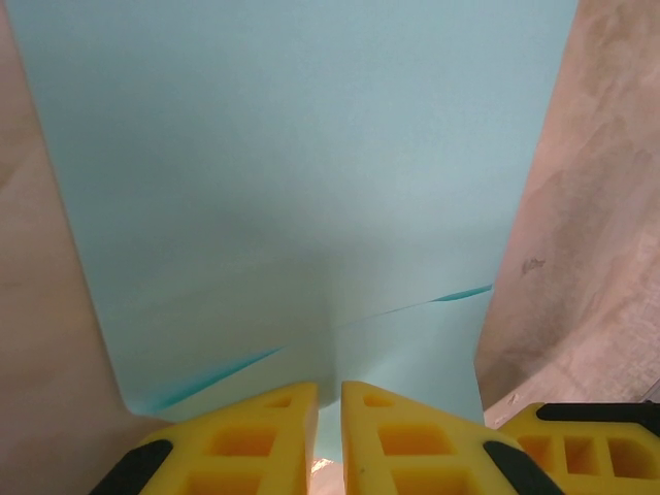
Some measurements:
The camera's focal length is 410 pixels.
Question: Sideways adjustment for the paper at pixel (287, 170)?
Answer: 0.7 cm left

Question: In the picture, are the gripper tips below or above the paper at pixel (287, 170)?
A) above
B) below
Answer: B

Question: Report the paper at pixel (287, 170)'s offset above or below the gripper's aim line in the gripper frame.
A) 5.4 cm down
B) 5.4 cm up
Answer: B

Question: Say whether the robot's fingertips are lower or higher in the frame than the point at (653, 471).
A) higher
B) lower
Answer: A

